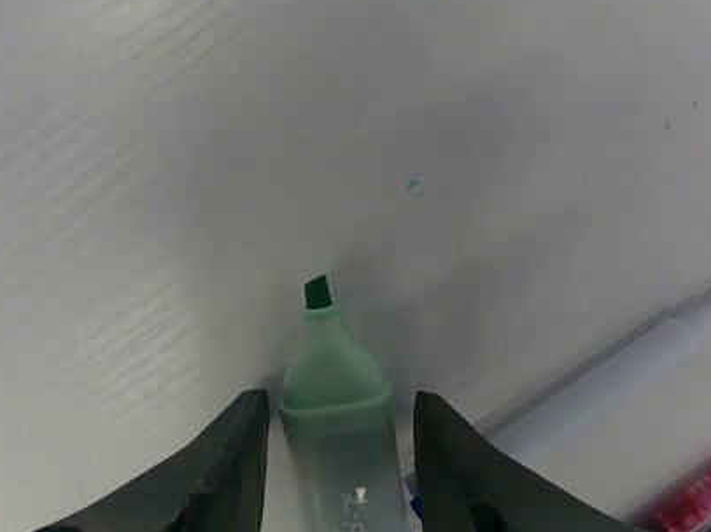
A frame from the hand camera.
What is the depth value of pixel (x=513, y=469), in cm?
Around 9.7 cm.
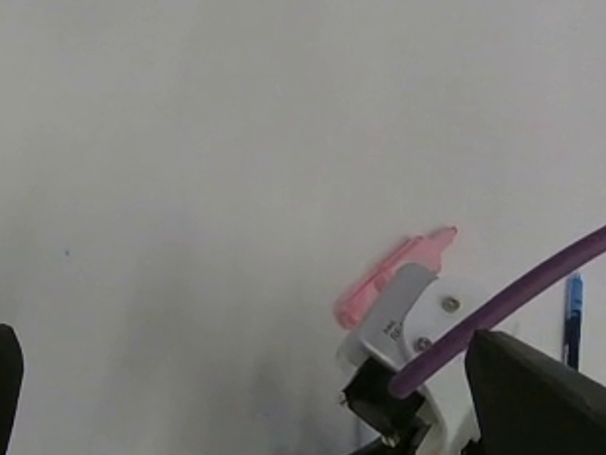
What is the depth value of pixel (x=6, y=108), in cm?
Around 37.2 cm.
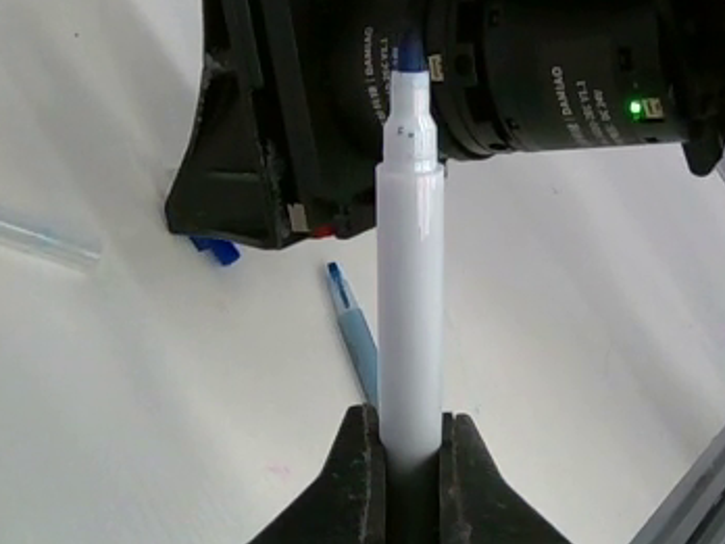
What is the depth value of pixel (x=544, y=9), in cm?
Around 20.6 cm.
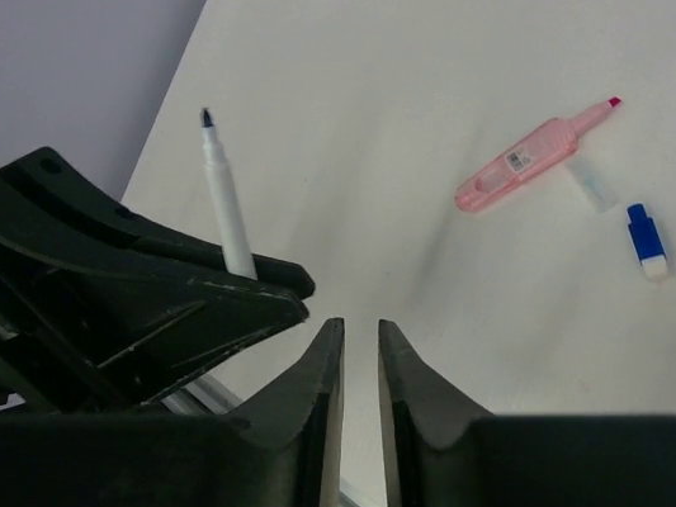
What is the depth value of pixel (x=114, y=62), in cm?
Around 62.8 cm.
